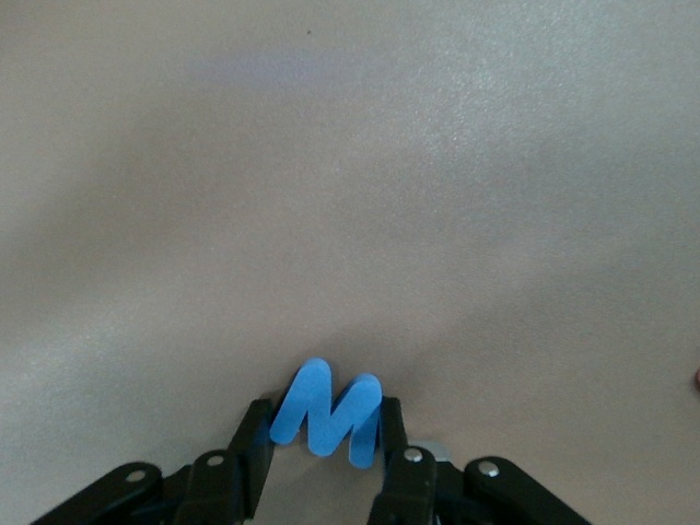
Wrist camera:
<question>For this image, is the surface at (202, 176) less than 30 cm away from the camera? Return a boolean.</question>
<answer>True</answer>
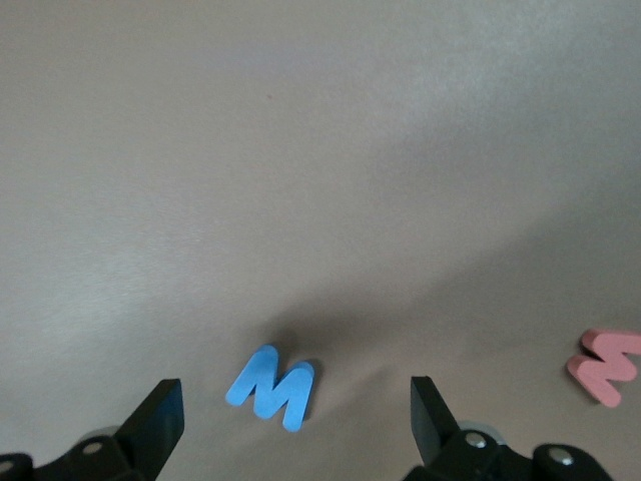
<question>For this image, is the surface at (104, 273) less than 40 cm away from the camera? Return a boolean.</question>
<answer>True</answer>
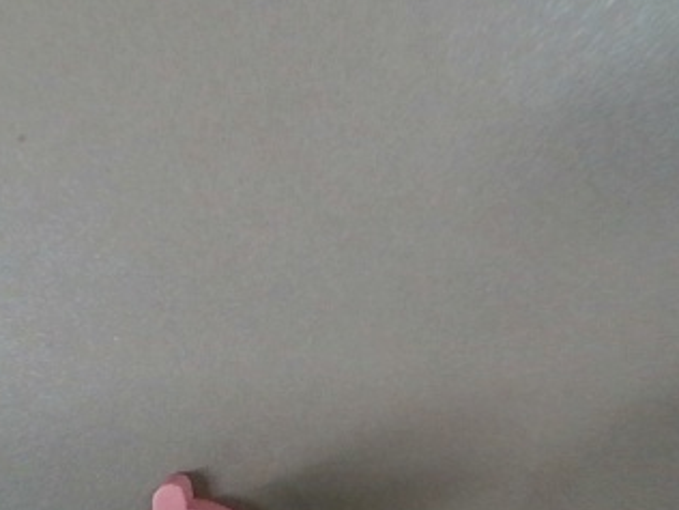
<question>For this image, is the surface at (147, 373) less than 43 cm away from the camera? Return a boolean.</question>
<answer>True</answer>
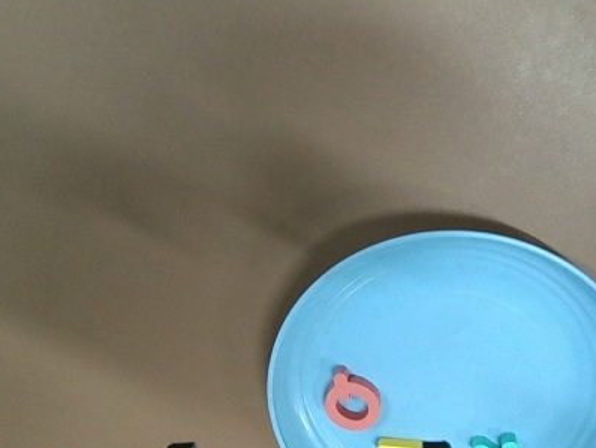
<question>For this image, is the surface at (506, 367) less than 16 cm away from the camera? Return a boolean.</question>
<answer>False</answer>
